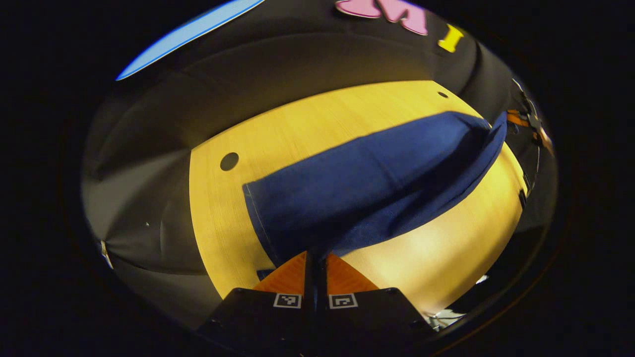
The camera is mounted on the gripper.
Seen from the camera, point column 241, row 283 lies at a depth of 9in.
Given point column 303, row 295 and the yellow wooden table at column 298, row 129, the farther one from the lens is the yellow wooden table at column 298, row 129.
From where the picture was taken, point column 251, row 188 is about 12in away.
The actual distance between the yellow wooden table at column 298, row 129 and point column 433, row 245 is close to 16in.
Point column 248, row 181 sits 12in from the camera.
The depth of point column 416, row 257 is 9in.
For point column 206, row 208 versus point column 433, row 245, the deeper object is point column 206, row 208.
